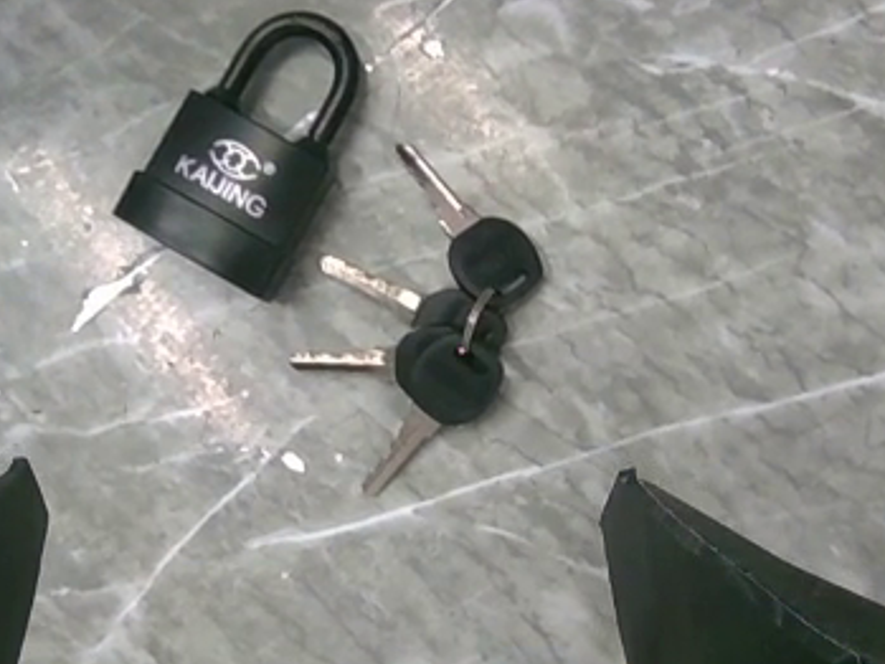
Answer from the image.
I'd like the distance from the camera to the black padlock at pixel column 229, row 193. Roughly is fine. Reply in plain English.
Relative to the camera, the black padlock at pixel column 229, row 193 sits at a depth of 0.31 m.
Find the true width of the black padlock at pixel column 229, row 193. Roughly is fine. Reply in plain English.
The black padlock at pixel column 229, row 193 measures 0.05 m across.
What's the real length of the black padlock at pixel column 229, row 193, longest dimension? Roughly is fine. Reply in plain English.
The physical length of the black padlock at pixel column 229, row 193 comes to roughly 0.09 m.
